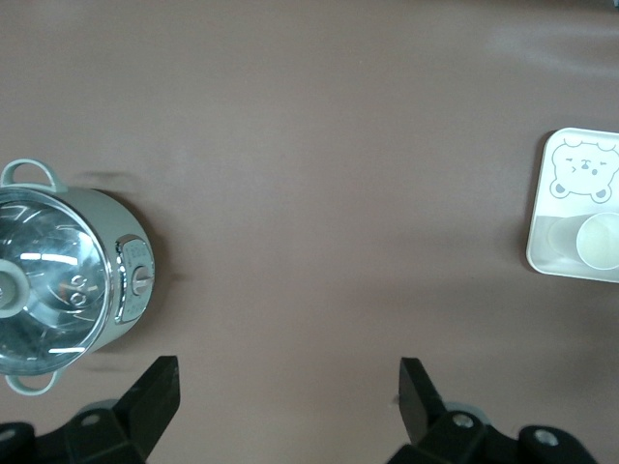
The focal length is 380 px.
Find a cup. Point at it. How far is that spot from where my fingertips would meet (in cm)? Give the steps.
Where the fingertips would meet: pixel (289, 377), depth ≈ 16.4 cm
Cup: pixel (585, 239), depth ≈ 50.5 cm
Forward = object depth - fingertip depth = 50.5 - 16.4 = 34.1 cm
Right of the fingertips ≈ 38.2 cm
Down from the fingertips ≈ -5.8 cm
Straight-line distance = sqrt(forward^2 + right^2 + down^2) = sqrt(34.1^2 + 38.2^2 + (-5.8)^2) = 51.5 cm
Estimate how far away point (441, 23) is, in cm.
55.6
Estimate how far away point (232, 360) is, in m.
0.606
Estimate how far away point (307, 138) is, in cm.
57.5
